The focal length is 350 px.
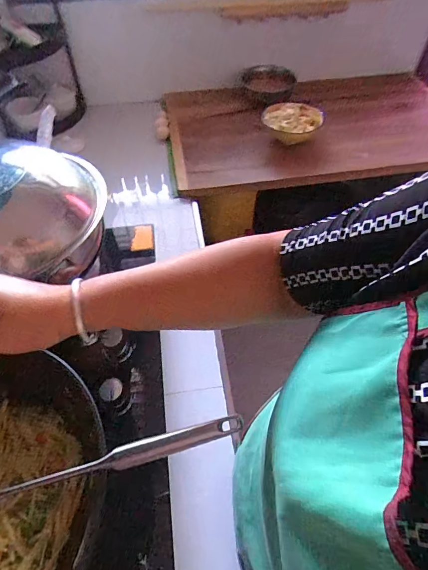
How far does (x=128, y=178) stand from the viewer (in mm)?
1913

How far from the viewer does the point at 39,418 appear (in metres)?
0.476

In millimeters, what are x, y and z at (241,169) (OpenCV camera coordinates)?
(85, -357, 1074)

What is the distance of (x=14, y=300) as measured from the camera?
27.3 cm

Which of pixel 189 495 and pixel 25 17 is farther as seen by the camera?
pixel 25 17

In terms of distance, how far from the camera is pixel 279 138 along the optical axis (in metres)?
1.097

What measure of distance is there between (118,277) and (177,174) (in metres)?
0.817

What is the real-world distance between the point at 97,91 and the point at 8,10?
38.7 centimetres

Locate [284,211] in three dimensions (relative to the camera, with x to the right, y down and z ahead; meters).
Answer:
(0.240, -0.250, 1.182)

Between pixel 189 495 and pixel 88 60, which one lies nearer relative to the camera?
pixel 189 495

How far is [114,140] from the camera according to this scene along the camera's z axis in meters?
1.701

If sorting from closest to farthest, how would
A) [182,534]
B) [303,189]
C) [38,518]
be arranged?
[38,518] → [182,534] → [303,189]

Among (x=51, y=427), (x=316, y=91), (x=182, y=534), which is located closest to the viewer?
(x=51, y=427)

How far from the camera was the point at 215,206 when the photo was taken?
1122mm

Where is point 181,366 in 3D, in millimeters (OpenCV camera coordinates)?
(-66, 165, 699)

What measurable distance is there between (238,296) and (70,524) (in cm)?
34.4

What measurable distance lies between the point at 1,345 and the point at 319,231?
0.273 m

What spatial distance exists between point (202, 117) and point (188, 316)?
106.1cm

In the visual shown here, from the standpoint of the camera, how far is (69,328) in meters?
0.295

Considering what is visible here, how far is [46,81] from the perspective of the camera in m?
1.204

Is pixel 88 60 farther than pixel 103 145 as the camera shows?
No

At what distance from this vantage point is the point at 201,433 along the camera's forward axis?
1.081 feet

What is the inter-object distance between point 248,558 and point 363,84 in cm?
154.7
